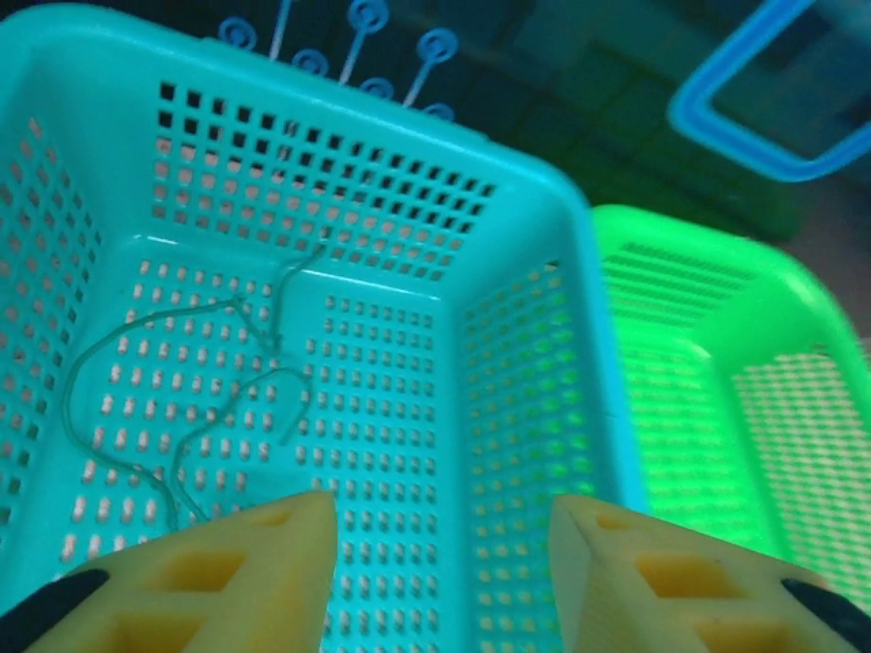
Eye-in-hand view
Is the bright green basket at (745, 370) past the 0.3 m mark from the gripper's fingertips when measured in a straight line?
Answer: Yes.
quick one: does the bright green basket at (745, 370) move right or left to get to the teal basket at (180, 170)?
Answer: left
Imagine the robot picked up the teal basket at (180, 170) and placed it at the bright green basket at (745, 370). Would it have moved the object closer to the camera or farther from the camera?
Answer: farther
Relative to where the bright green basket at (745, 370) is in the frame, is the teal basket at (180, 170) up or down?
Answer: up
